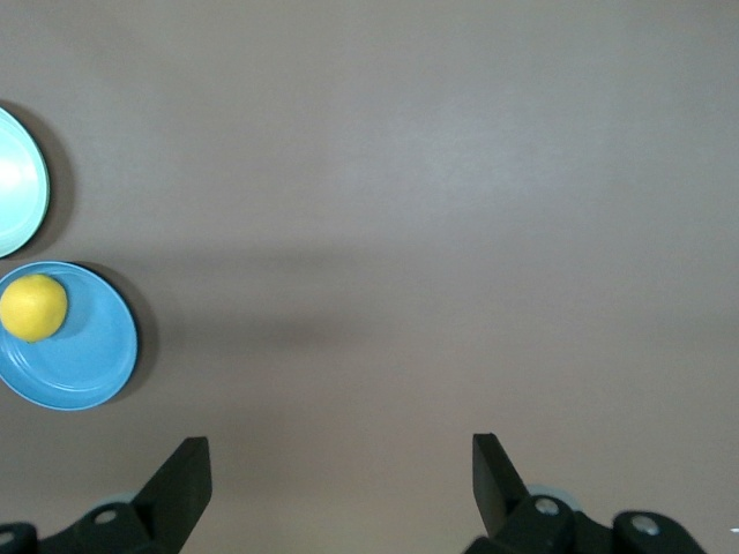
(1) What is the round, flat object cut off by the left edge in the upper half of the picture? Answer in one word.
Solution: Plate
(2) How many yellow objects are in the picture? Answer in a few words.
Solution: Just one
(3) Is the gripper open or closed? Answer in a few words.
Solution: It is open
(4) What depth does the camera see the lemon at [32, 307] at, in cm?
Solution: 52.8 cm.
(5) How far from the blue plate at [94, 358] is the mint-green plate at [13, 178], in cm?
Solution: Around 24.2 cm.
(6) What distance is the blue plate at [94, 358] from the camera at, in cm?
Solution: Maybe 58.0 cm.
